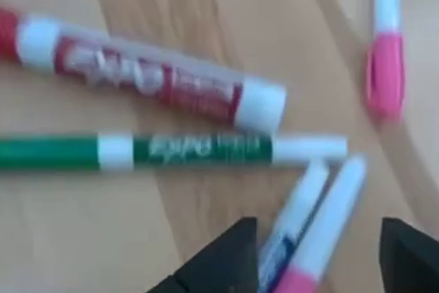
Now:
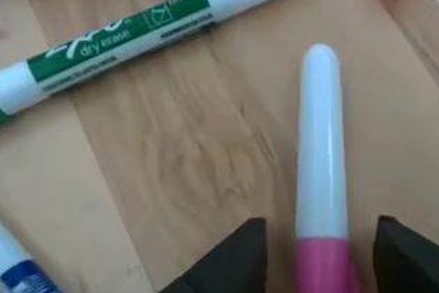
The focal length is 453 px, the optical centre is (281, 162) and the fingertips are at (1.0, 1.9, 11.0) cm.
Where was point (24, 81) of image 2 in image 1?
[126, 152]
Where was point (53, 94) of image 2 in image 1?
[142, 163]
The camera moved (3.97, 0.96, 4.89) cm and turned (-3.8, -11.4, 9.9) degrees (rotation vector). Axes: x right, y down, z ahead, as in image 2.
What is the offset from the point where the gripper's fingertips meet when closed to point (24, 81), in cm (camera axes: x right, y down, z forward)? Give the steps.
In image 1: (126, 152)
Lens distortion: small
Corrected for the turn = (126, 152) rotated by (3.8, 11.4, -9.9) degrees = (219, 141)
Disparity in x = 219 - 24 = 195 px
Pixels from centre = 219 - 281 = -62 px
Depth = (focal length · move right - pixels from centre · move ahead) / disparity = (453 · 3.97 - (-62) · 4.89) / 195 = (1798.41 - (-303.18)) / 195 = 2101.59 / 195 = 10.8 cm
Right of the camera = (x - centre x) · depth / focal length = (24 - 281) · 10.8 / 453 = -6.1 cm
Down from the camera = (y - centre y) · depth / focal length = (81 - 162) · 10.8 / 453 = -1.9 cm
From the fingertips = (right, down, depth) - fingertips = (-6.1, -1.9, 10.8) - (1.0, 1.9, 11.0) = (-7.1, -3.8, -0.2) cm
Is that point where the fingertips would close? no
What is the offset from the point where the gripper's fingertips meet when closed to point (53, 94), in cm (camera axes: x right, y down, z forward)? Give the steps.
In image 1: (142, 163)
Lens distortion: small
Corrected for the turn = (142, 163) rotated by (3.8, 11.4, -9.9) degrees = (235, 149)
Disparity in x = 235 - 53 = 182 px
Pixels from centre = 235 - 281 = -46 px
Depth = (focal length · move right - pixels from centre · move ahead) / disparity = (453 · 3.97 - (-46) · 4.89) / 182 = (1798.41 - (-224.94)) / 182 = 2023.35 / 182 = 11.1 cm
Right of the camera = (x - centre x) · depth / focal length = (53 - 281) · 11.1 / 453 = -5.6 cm
Down from the camera = (y - centre y) · depth / focal length = (94 - 162) · 11.1 / 453 = -1.7 cm
From the fingertips = (right, down, depth) - fingertips = (-5.6, -1.7, 11.1) - (1.0, 1.9, 11.0) = (-6.6, -3.6, 0.1) cm
Is that point where the fingertips would close? no
